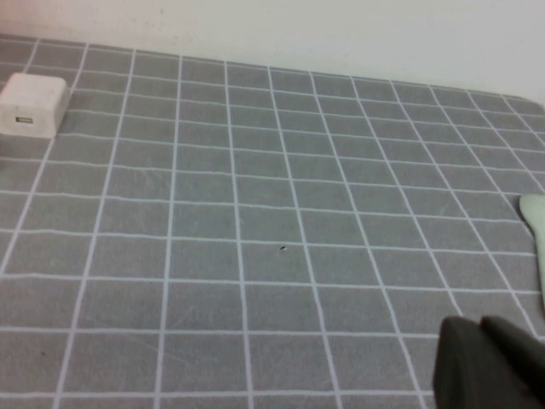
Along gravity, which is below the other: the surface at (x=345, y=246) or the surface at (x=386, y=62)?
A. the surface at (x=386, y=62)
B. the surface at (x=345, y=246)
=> B
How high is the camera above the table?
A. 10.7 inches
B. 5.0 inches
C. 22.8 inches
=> A
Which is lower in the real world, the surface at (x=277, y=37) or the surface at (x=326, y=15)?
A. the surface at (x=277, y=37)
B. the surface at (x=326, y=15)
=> A
